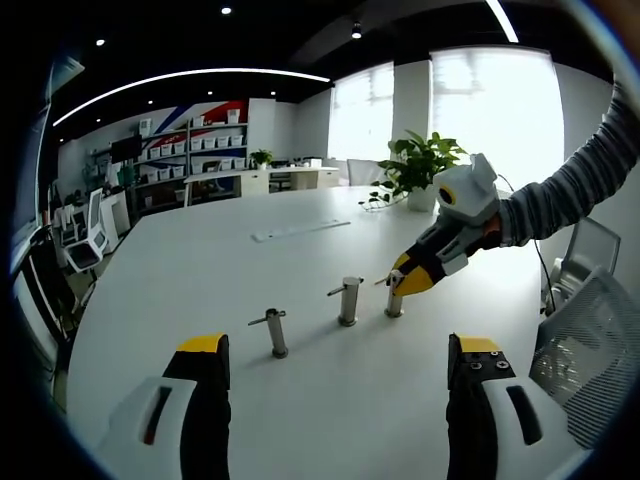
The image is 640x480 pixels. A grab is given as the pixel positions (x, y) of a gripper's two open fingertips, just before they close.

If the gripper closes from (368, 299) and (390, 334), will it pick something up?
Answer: No

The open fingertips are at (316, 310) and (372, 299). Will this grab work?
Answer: Yes

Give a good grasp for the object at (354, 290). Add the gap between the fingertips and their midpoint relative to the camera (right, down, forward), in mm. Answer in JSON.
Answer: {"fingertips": [[336, 297], [360, 306]], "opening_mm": 32, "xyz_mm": [18, 71, 254]}

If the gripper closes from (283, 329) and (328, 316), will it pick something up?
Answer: No

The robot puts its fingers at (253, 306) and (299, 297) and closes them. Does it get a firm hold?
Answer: No

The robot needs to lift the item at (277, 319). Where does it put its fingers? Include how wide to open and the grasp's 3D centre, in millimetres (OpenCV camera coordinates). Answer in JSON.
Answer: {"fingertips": [[243, 337], [299, 331]], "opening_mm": 60, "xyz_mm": [-65, 93, 198]}

